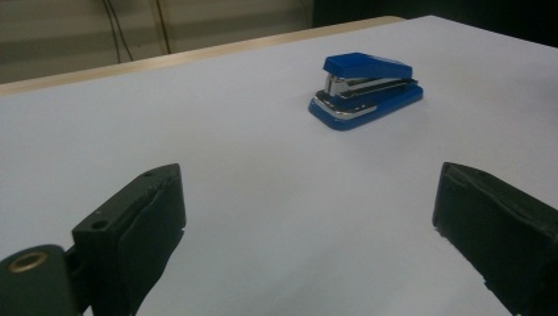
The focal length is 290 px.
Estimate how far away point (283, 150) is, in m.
0.251
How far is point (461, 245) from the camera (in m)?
0.078
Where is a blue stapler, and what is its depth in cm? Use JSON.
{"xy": [370, 88], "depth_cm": 29.0}
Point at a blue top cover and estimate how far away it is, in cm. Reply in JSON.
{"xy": [355, 65], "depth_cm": 25.9}
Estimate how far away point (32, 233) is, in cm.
18.2
